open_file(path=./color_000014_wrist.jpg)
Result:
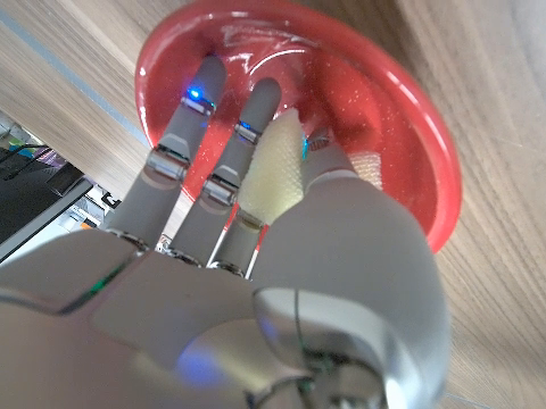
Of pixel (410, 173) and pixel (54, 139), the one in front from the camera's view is pixel (410, 173).
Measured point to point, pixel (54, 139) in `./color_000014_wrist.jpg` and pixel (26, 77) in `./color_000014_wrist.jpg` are 12.3 cm apart.
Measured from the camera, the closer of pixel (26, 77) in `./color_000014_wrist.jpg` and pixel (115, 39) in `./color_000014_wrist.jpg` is pixel (115, 39) in `./color_000014_wrist.jpg`.
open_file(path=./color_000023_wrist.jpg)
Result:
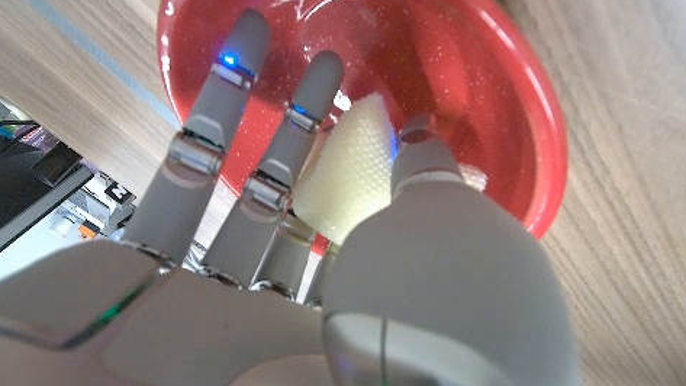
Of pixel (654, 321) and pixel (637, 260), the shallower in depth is pixel (637, 260).
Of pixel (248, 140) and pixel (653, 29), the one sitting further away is pixel (248, 140).
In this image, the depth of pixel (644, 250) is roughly 16.8 cm.
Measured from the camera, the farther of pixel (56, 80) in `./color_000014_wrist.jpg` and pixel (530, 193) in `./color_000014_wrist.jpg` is pixel (56, 80) in `./color_000014_wrist.jpg`.
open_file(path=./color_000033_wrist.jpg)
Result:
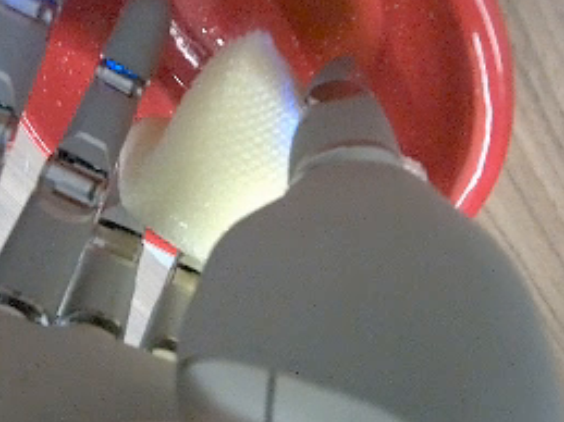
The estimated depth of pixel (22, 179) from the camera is 31.2 cm.
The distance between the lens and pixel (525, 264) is 22.9 cm.
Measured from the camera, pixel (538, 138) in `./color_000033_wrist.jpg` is 18.3 cm away.
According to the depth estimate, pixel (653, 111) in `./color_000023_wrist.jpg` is 12.3 cm from the camera.
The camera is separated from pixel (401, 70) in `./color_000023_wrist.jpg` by 14.6 cm.
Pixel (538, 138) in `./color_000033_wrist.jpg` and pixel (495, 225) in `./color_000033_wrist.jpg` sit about 4.5 cm from each other.
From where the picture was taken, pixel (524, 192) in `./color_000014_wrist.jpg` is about 13.1 cm away.
